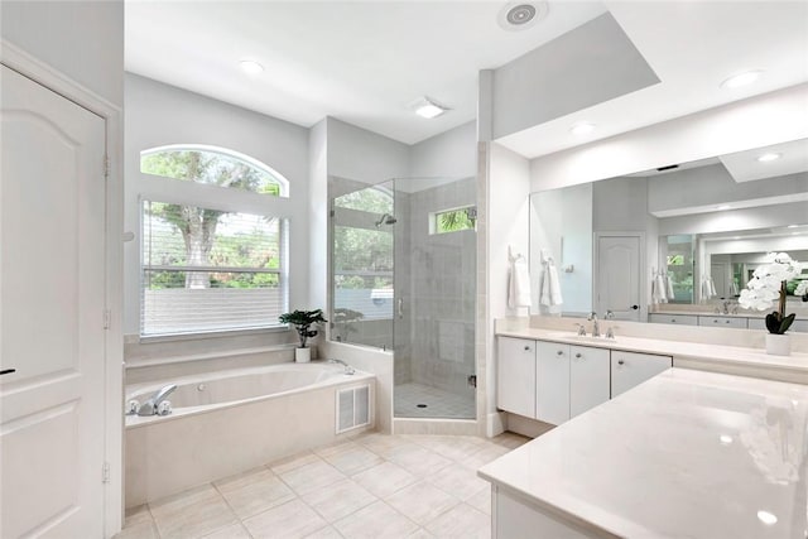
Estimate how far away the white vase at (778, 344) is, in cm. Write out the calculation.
Edge pixels: (765, 344), (790, 344)
Actual span ~ 15.0 cm
Apparent span = 790 - 765 = 25 px
Focal length ~ 370 px
Depth = focal length * actual span / apparent span = 370 * 15.0 / 25 = 222.0 cm
